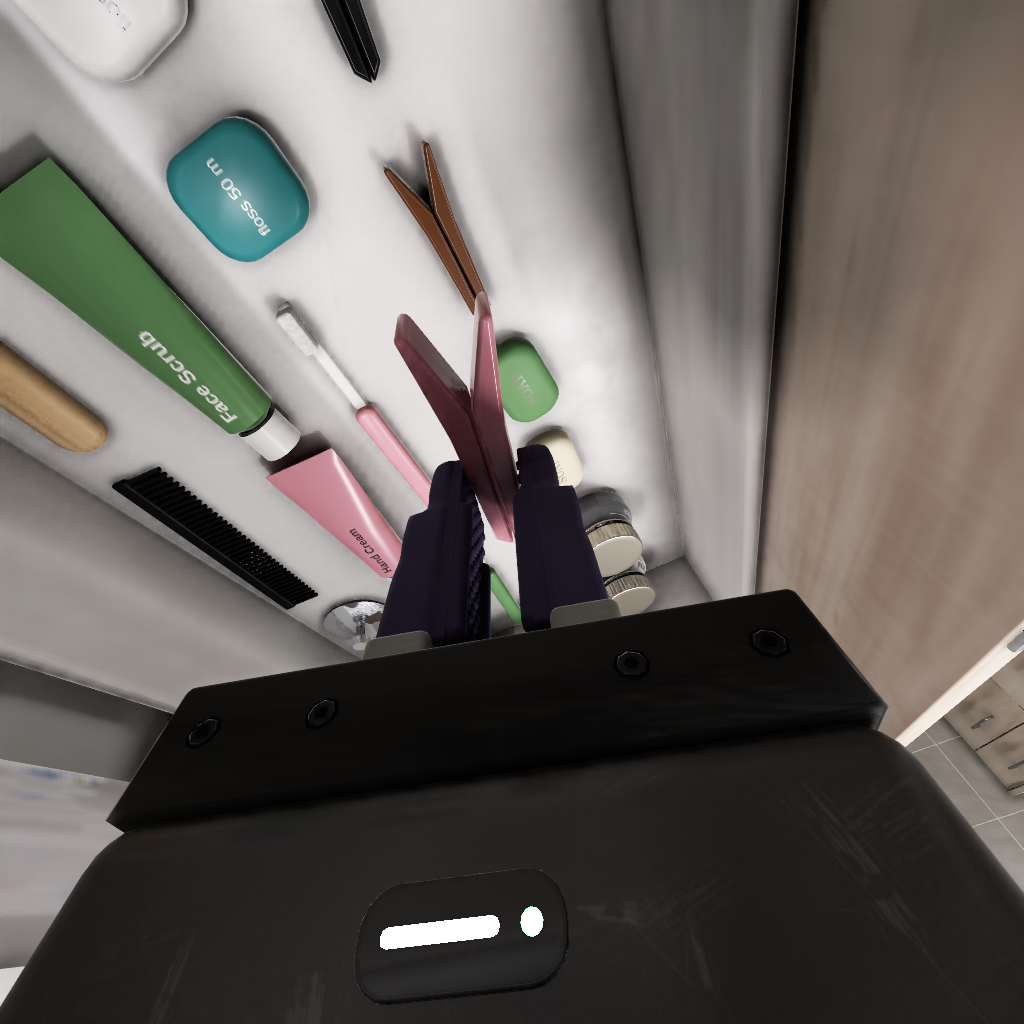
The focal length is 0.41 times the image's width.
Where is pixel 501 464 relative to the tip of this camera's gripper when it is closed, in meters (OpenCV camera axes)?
(0.001, -0.006, -0.021)

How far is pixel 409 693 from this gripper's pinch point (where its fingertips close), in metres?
0.097

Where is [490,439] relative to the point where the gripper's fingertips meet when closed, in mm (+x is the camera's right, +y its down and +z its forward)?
(-2, -12, -28)

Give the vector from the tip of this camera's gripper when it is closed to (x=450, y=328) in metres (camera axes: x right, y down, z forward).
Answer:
(-0.033, -0.103, 0.118)

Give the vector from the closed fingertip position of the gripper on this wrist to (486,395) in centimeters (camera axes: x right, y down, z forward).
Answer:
(-0.2, -2.2, -3.8)

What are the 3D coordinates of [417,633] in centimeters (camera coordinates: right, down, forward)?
(-1.7, 2.2, 8.3)

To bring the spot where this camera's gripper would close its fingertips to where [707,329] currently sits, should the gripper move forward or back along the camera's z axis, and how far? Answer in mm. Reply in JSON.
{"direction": "forward", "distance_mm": 73}

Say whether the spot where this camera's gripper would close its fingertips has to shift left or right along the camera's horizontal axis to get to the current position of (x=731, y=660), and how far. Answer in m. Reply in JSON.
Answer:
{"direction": "right", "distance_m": 0.032}

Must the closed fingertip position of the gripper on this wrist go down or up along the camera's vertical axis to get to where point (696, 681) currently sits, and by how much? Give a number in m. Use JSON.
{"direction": "down", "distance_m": 0.029}

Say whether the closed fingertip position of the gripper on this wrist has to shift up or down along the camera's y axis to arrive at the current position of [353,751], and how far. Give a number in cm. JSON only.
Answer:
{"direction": "down", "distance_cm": 3.8}

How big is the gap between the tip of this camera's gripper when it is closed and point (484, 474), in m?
0.020

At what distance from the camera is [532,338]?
287 millimetres

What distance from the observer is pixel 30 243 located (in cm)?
18.8

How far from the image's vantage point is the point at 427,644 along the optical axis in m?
0.082

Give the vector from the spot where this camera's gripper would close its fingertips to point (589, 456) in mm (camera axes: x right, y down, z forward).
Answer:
(68, -38, 216)

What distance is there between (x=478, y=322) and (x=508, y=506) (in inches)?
2.34

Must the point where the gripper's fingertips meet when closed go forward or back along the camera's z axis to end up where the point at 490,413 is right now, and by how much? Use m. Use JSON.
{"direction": "back", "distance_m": 0.034}

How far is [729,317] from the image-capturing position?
20.2 cm
